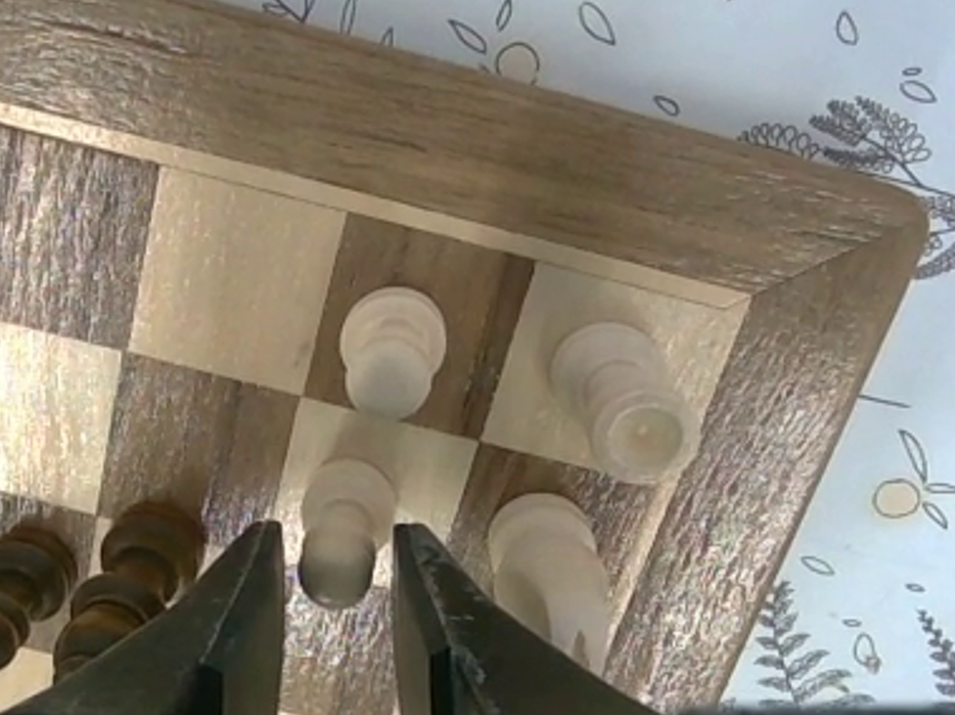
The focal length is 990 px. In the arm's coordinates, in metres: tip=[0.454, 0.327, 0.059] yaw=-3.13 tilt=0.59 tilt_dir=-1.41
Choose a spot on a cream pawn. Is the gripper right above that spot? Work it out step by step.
Cream pawn: pixel (338, 522)
Spot straight below the gripper: (331, 551)
Error right in the image ≈ 0.001 m
Error up in the image ≈ 0.006 m
Image right, in the arm's axes = (cos(yaw), sin(yaw)) = (cos(-3.13), sin(-3.13)) = (-1.000, -0.012)
Image up, in the arm's axes = (-sin(yaw), cos(yaw)) = (0.012, -1.000)
Move = error right × image right + error up × image up = 0.001 × (-1.000, -0.012) + 0.006 × (0.012, -1.000) = (-0.001, -0.006) m
Target = tip + move = (0.454, 0.327) + (-0.001, -0.006) = (0.453, 0.321) m
Distance to move = √((-0.001)² + (-0.006)²) = 0.006 m
Lined up (within 0.02 m)? 0.006 < 0.02, so yes
